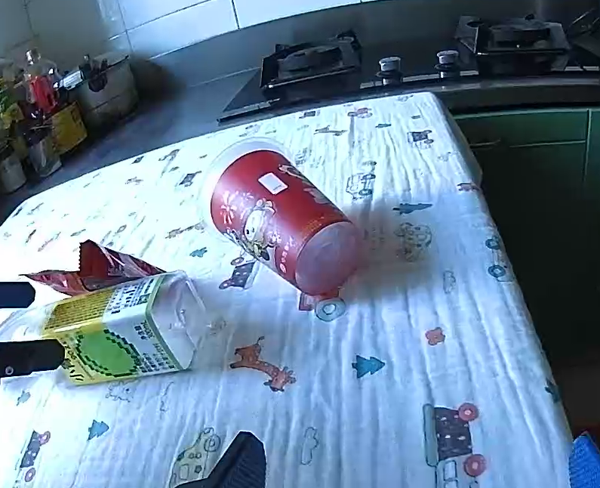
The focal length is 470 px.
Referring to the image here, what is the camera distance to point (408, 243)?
340 millimetres

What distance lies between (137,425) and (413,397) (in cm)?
17.2

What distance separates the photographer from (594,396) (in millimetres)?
920

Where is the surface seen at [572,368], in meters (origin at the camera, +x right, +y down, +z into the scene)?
(0.694, 0.310, 1.014)

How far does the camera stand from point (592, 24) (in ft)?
3.133

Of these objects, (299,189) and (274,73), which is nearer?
(299,189)

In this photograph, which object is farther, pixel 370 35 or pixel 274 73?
pixel 370 35

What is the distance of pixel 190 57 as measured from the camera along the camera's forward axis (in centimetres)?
121.4

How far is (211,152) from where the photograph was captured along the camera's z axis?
0.642 metres

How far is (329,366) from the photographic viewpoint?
0.262 m

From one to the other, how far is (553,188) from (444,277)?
1.918 feet

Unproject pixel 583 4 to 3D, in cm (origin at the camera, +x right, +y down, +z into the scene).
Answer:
(69.9, -68.8, 96.8)

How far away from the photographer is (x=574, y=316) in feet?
3.006

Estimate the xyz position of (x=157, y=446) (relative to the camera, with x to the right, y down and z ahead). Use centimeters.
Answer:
(-8.9, 11.3, 24.7)

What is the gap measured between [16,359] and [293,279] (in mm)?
179

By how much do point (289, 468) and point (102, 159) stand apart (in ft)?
2.707

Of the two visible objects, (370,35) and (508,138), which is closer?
(508,138)

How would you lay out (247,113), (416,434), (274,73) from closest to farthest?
1. (416,434)
2. (247,113)
3. (274,73)

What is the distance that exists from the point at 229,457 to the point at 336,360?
0.555 feet

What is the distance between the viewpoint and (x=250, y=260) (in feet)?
1.240

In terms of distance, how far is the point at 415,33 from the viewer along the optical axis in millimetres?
1106

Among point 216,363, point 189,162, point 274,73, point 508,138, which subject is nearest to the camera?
point 216,363

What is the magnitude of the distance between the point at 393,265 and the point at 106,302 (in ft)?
0.652
